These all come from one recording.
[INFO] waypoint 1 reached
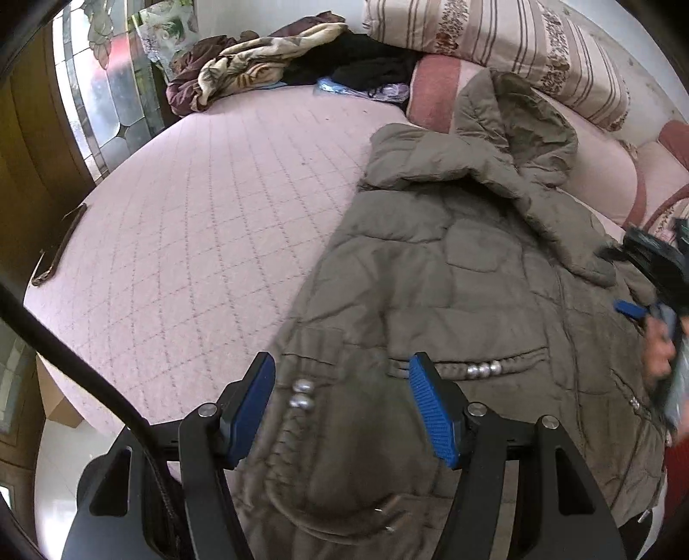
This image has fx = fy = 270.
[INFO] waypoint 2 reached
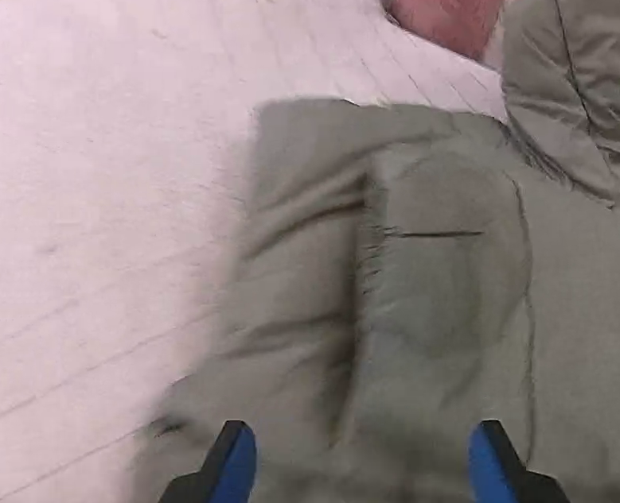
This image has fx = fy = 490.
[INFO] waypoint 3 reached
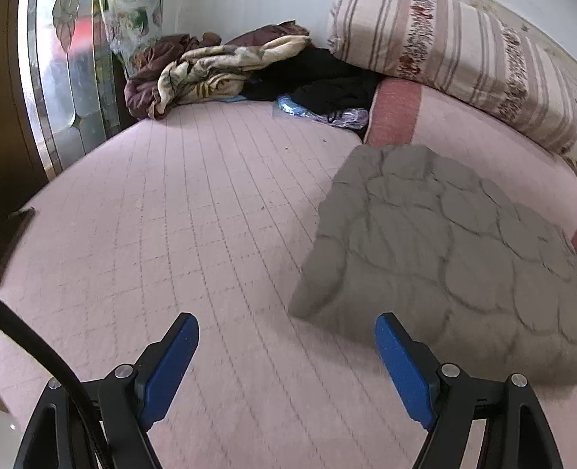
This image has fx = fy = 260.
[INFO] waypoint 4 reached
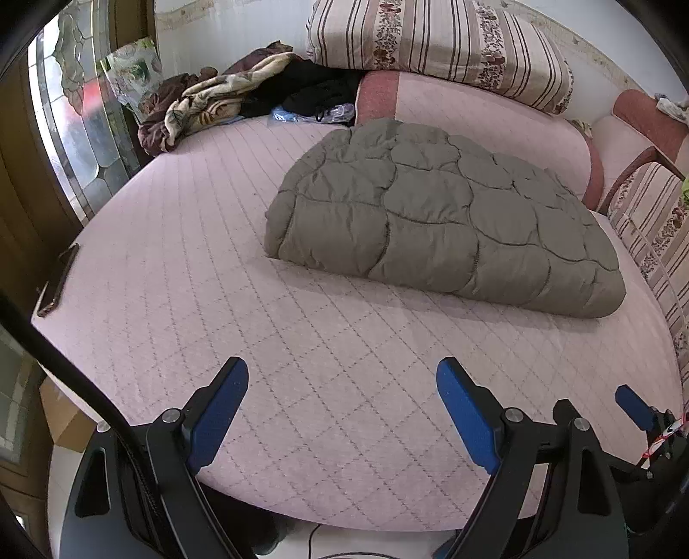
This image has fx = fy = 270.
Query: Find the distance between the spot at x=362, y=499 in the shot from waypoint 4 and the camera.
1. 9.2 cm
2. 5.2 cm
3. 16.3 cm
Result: 3
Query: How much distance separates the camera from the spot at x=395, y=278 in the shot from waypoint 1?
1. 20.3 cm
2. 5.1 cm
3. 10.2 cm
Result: 1
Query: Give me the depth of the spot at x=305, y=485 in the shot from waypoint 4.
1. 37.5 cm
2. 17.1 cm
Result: 2
